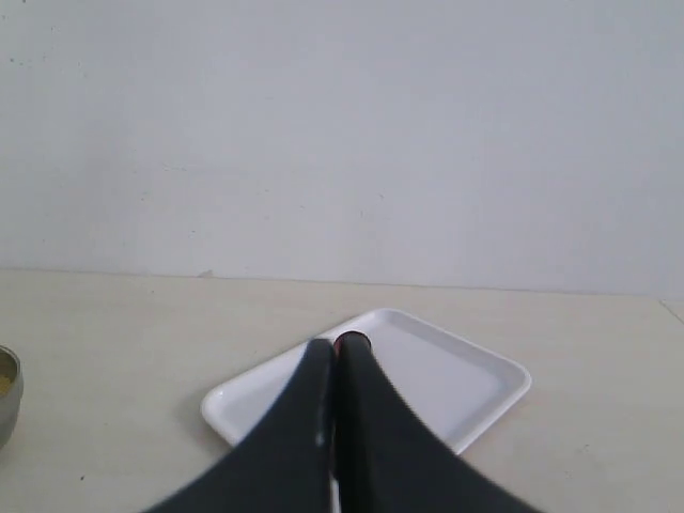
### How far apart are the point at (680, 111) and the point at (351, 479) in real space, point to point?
My estimate is 66 centimeters.

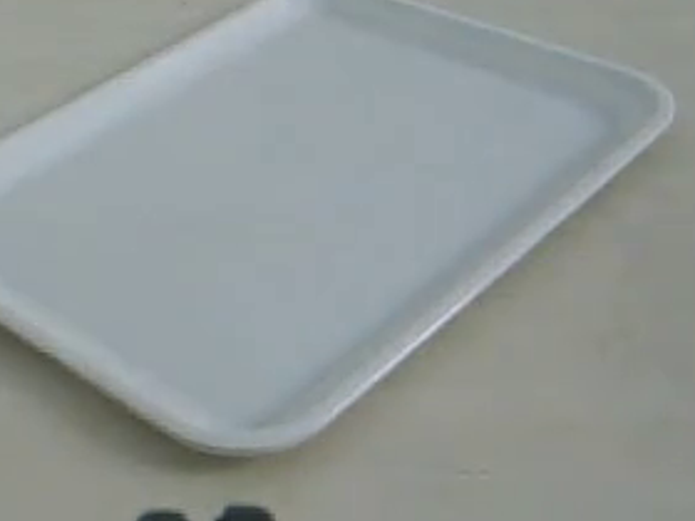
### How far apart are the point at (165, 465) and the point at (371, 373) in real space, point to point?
My estimate is 7 centimeters.

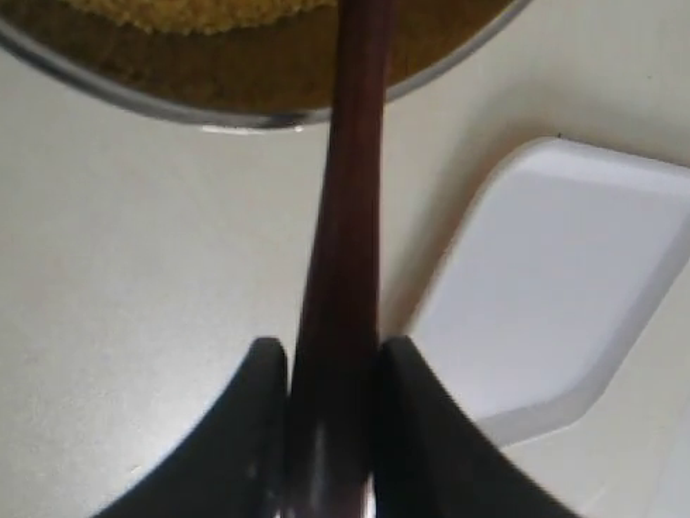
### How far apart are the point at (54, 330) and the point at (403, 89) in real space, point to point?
My estimate is 12 centimeters.

